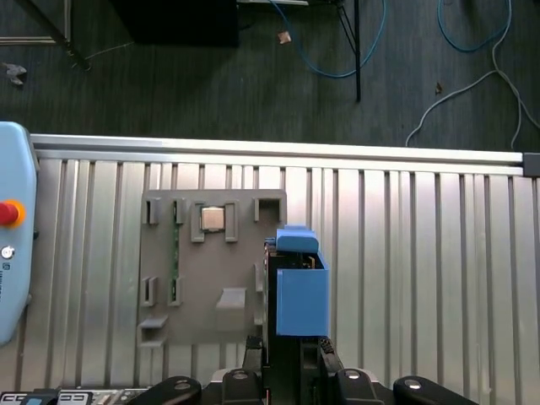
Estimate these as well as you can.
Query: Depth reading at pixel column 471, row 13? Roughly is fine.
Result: About 1.4 meters
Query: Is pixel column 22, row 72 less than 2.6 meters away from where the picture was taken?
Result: Yes
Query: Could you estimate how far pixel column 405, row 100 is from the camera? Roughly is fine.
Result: About 1.4 meters
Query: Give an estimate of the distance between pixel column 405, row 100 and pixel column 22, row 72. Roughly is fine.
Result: About 1.5 meters
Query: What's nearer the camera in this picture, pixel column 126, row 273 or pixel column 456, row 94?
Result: Pixel column 126, row 273
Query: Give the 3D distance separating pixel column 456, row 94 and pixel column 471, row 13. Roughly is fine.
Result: About 0.4 meters
